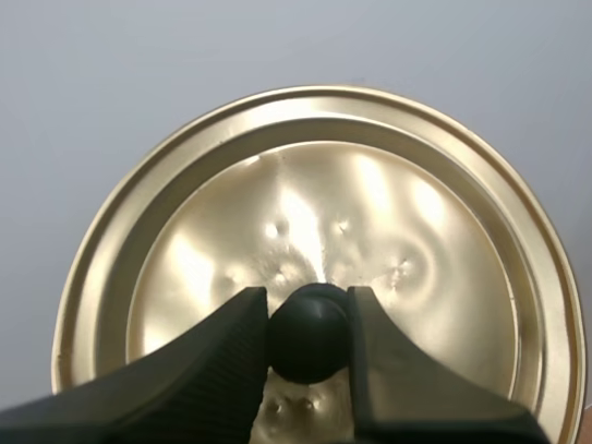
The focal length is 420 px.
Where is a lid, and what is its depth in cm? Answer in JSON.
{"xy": [339, 186], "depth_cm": 15.4}
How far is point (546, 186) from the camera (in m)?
0.403
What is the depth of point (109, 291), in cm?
14.3
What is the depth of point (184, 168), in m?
0.149
